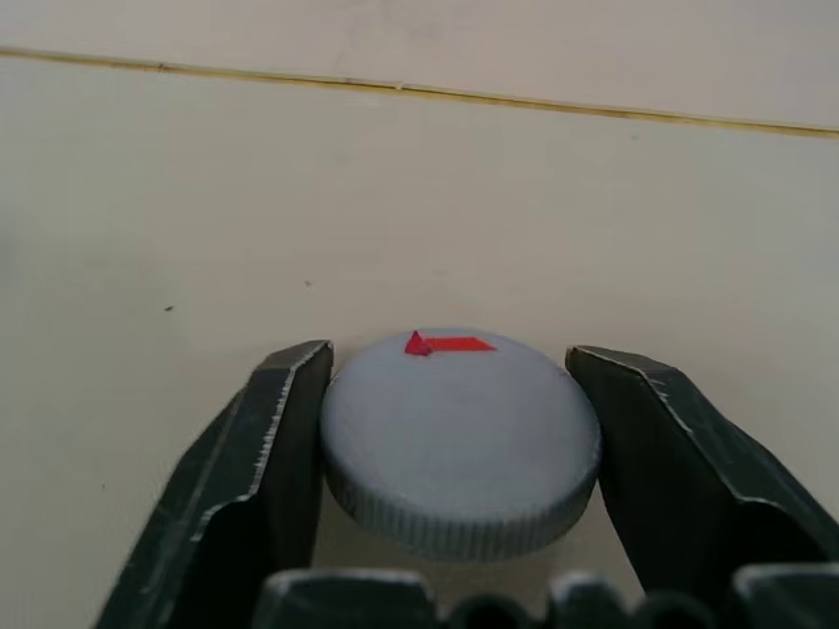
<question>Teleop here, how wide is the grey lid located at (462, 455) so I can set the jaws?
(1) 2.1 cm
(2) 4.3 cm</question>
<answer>(2)</answer>
